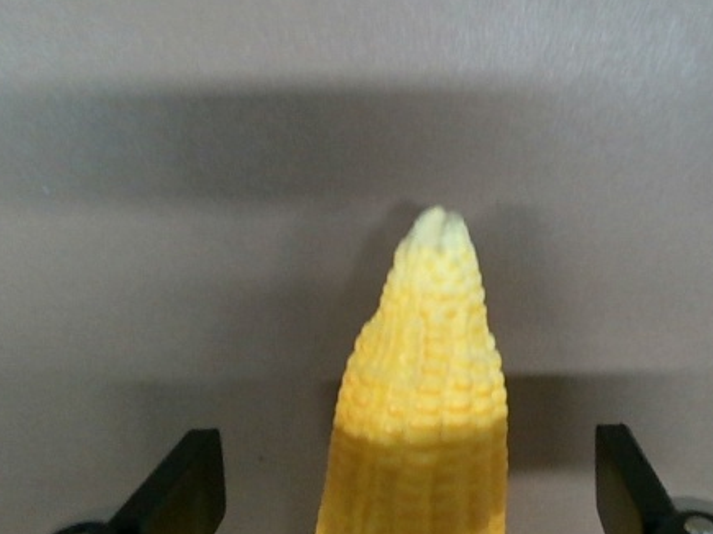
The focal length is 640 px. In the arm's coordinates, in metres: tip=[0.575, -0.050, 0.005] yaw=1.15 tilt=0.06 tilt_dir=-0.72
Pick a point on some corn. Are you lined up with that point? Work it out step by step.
Corn: at (413, 500)
Spot straight below the gripper: (411, 434)
Error right in the picture ≈ 0.002 m
Error up in the picture ≈ 0.000 m
Picture right, in the arm's axes = (cos(yaw), sin(yaw)) = (cos(1.15), sin(1.15)) = (0.408, 0.913)
Picture up, in the arm's axes = (-sin(yaw), cos(yaw)) = (-0.913, 0.408)
Move = error right × picture right + error up × picture up = 0.002 × (0.408, 0.913) + 0.000 × (-0.913, 0.408) = (0.001, 0.002) m
Target = tip + move = (0.575, -0.050) + (0.001, 0.002) = (0.576, -0.048) m
Length of the move = √(0.001² + 0.002²) = 0.002 m
Lined up (within 0.02 m)? 0.002 < 0.02, so yes
